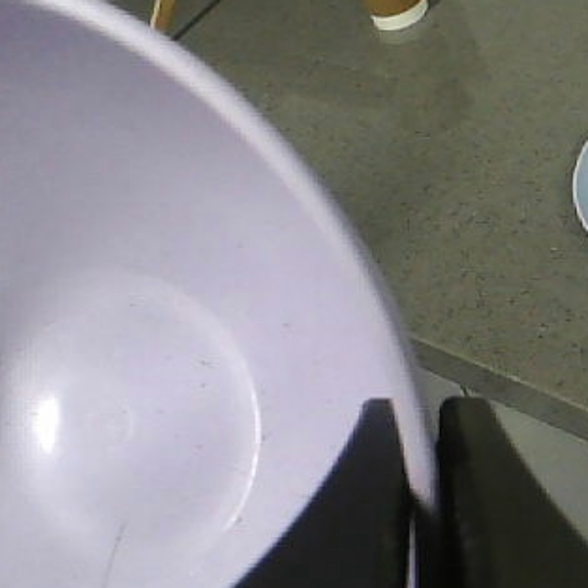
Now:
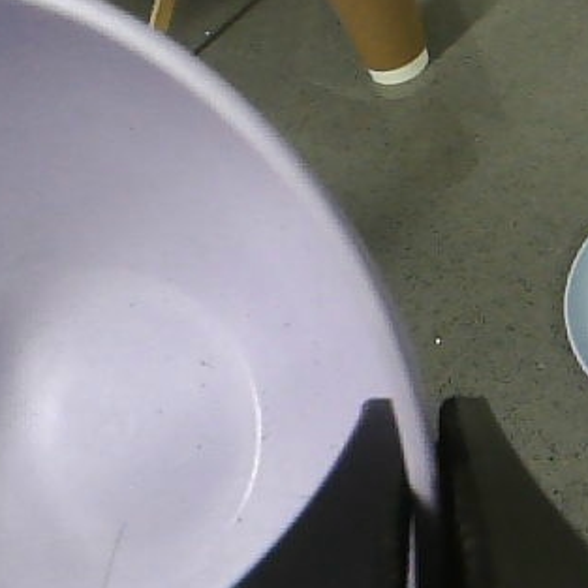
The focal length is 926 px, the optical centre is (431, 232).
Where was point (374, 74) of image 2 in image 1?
[378, 20]
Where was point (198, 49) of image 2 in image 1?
[202, 17]
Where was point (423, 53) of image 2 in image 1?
[423, 0]
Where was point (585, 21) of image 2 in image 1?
out of view
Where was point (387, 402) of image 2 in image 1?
on the gripper
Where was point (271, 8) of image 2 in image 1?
out of view
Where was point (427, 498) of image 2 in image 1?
on the gripper
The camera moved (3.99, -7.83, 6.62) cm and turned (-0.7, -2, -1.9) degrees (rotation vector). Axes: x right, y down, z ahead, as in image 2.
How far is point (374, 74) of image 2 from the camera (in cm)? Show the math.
In image 1: (378, 20)
Lens distortion: small
With the camera's turn undone = (378, 20) rotated by (0.7, 2, 1.9) degrees = (418, 7)
Disparity in y = 7 - 74 = -67 px
Pixels from centre = 7 - 232 = -225 px
Depth = (focal length · move down - pixels from centre · move ahead) / disparity = (926 · (-7.83) - (-225) · 6.62) / (-67) = (-7250.58 - (-1489.5)) / (-67) = -5761.08 / (-67) = 86.0 cm
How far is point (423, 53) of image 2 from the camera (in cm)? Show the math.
In image 1: (423, 0)
Lens distortion: small
With the camera's turn undone = (423, 0) rotated by (0.7, 2, 1.9) degrees = (463, -12)
Disparity in y = -12 - 53 = -65 px
Pixels from centre = -12 - 232 = -244 px
Depth = (focal length · move down - pixels from centre · move ahead) / disparity = (926 · (-7.83) - (-244) · 6.62) / (-65) = (-7250.58 - (-1615.28)) / (-65) = -5635.3 / (-65) = 86.7 cm
